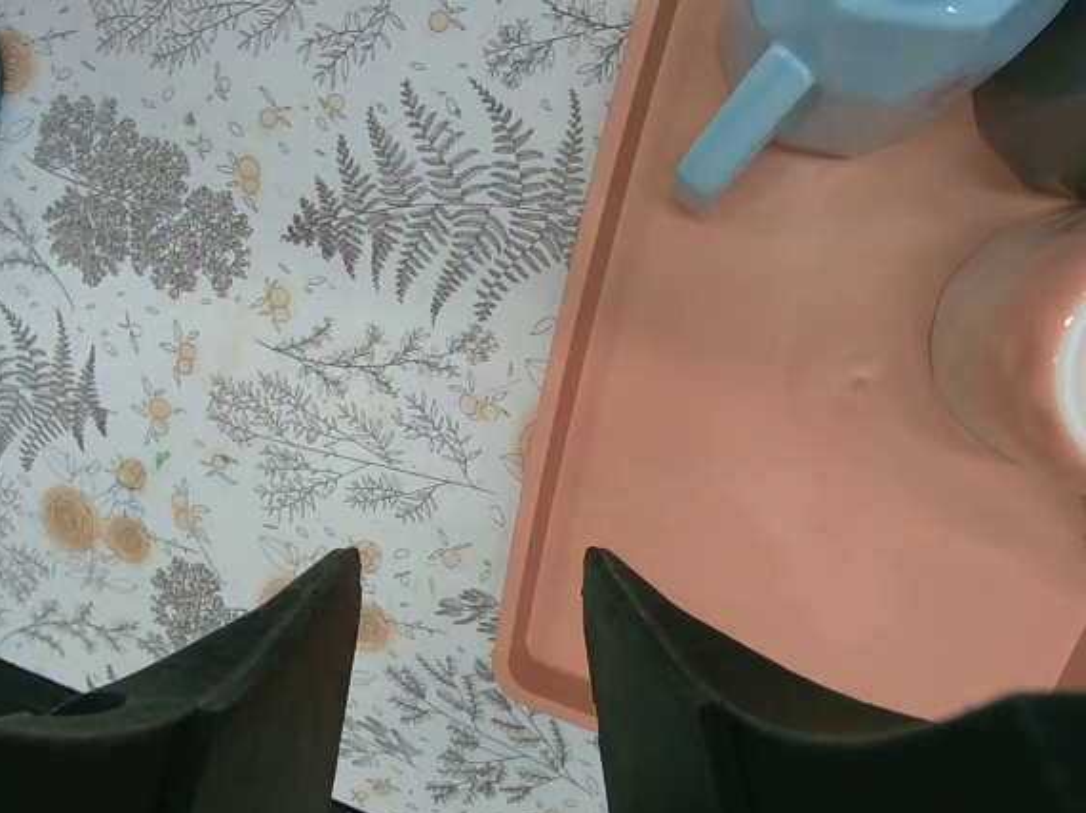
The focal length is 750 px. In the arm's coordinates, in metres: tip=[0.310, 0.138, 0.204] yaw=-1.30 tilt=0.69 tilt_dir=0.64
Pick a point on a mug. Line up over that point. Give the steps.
Mug: pixel (843, 77)
Spot straight below the gripper: (595, 418)
Offset right in the image ≈ 0.070 m
Offset up in the image ≈ 0.104 m
Image right, in the arm's axes = (cos(yaw), sin(yaw)) = (cos(-1.30), sin(-1.30)) = (0.267, -0.964)
Image up, in the arm's axes = (-sin(yaw), cos(yaw)) = (0.964, 0.267)
Move = offset right × image right + offset up × image up = 0.070 × (0.267, -0.964) + 0.104 × (0.964, 0.267) = (0.119, -0.040) m
Target = tip + move = (0.310, 0.138) + (0.119, -0.040) = (0.429, 0.098) m
Length of the move = √(0.119² + (-0.040)²) = 0.126 m
Lined up before moving (within 0.02 m)? 0.126 ≥ 0.02, so no
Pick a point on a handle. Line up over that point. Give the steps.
Handle: pixel (778, 80)
Spot straight below the gripper: (595, 418)
Offset right in the image ≈ 0.055 m
Offset up in the image ≈ 0.106 m
Image right, in the arm's axes = (cos(yaw), sin(yaw)) = (cos(-1.30), sin(-1.30)) = (0.267, -0.964)
Image up, in the arm's axes = (-sin(yaw), cos(yaw)) = (0.964, 0.267)
Move = offset right × image right + offset up × image up = 0.055 × (0.267, -0.964) + 0.106 × (0.964, 0.267) = (0.117, -0.025) m
Target = tip + move = (0.310, 0.138) + (0.117, -0.025) = (0.427, 0.113) m
Length of the move = √(0.117² + (-0.025)²) = 0.120 m
Lined up before moving (within 0.02 m)? 0.120 ≥ 0.02, so no
